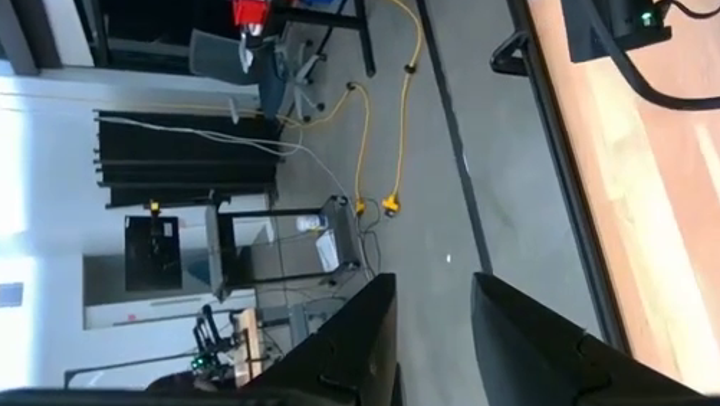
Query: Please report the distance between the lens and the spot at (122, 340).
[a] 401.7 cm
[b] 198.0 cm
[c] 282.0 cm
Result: [a] 401.7 cm
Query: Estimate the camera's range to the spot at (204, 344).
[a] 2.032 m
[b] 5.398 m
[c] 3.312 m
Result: [c] 3.312 m
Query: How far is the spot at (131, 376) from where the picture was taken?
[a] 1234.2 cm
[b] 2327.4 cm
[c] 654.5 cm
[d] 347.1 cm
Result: [d] 347.1 cm
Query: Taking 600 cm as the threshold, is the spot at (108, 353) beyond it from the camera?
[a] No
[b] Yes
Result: [a] No
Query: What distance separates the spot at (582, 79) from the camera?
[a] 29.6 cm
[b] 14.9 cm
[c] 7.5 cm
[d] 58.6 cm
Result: [d] 58.6 cm
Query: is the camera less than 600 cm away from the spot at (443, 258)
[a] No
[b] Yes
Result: [b] Yes
